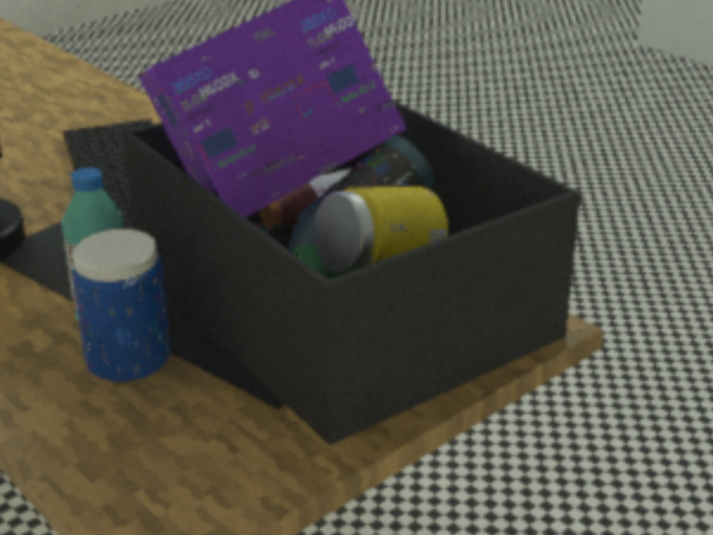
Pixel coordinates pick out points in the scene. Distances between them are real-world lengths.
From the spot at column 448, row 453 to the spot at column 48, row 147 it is 97.1 cm.
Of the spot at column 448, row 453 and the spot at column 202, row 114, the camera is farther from the spot at column 448, row 453.
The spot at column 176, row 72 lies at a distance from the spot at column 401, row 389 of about 37.3 cm.
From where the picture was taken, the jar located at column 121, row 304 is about 102.6 cm away.
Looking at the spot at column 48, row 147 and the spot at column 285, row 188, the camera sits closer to the spot at column 285, row 188.
